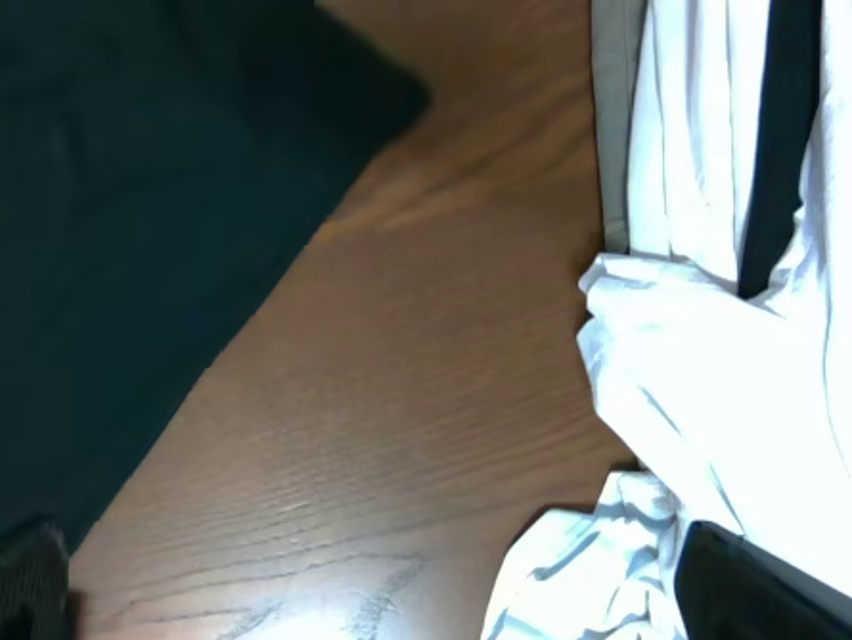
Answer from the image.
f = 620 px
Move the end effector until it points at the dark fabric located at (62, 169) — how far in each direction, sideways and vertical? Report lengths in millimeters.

left by 178 millimeters and up by 14 millimeters

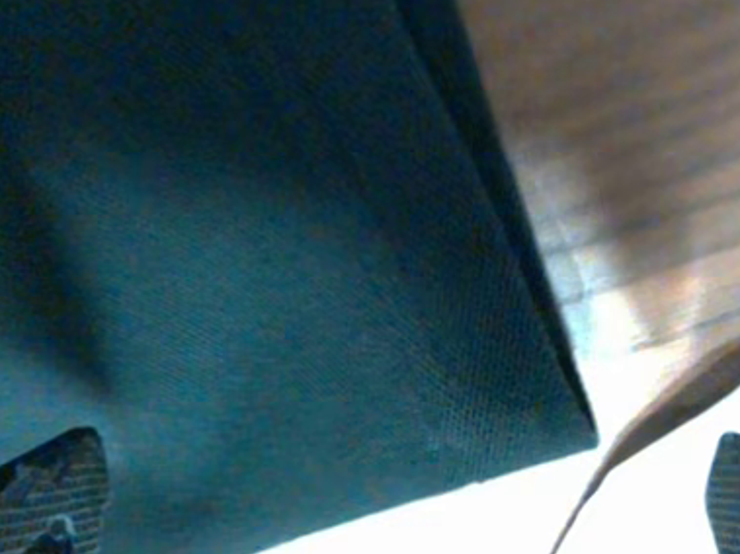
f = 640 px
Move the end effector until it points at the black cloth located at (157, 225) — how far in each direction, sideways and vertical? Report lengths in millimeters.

left by 36 millimeters and up by 36 millimeters

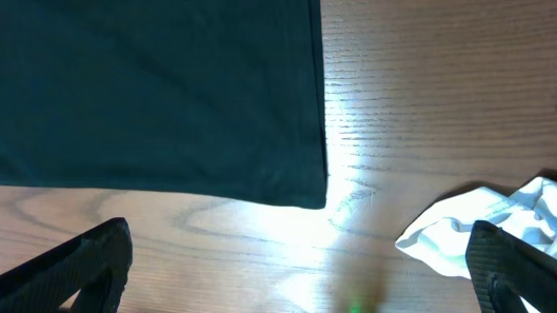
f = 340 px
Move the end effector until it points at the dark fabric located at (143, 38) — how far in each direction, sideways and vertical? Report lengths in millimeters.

left by 112 millimeters and up by 24 millimeters

